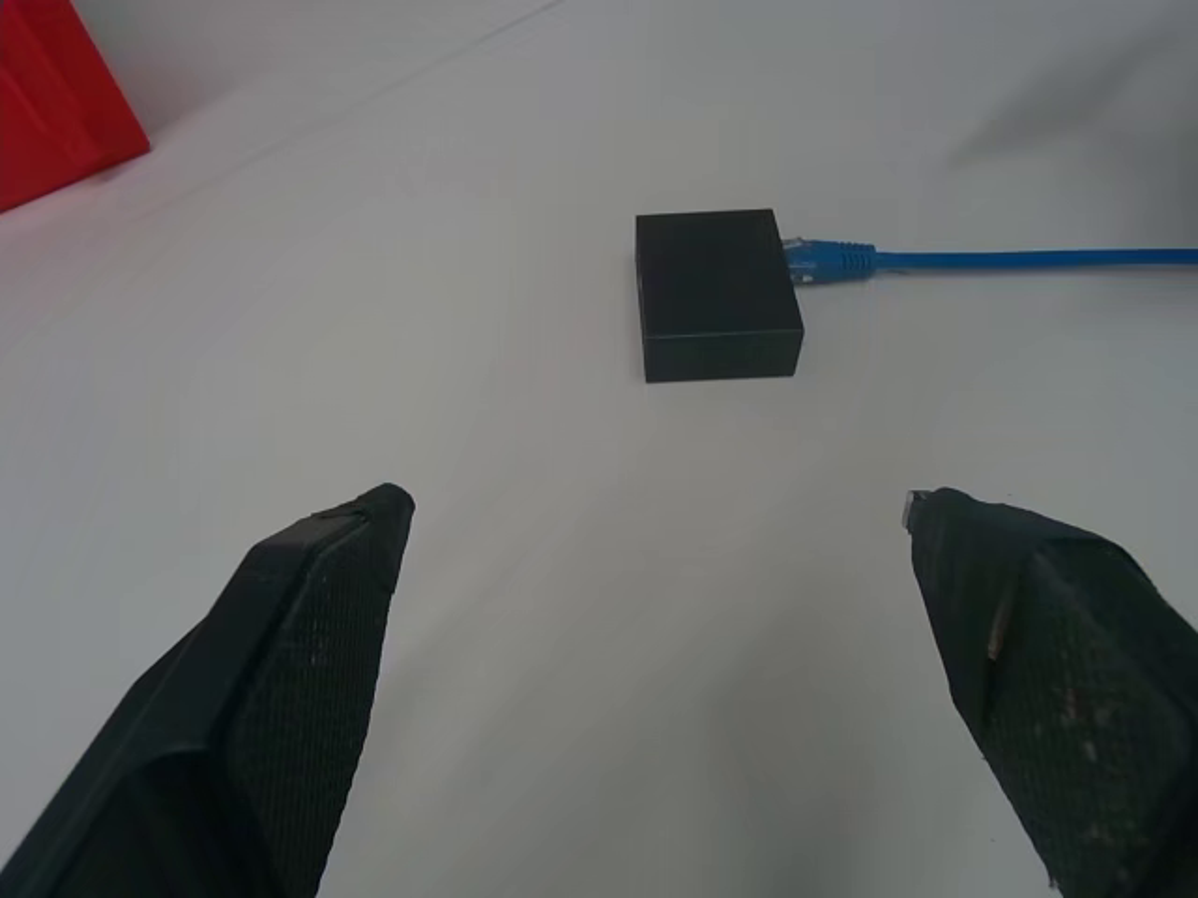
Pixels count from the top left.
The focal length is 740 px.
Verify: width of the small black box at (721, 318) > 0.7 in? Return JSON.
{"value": true}

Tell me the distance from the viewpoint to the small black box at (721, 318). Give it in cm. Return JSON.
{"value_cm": 20.5}

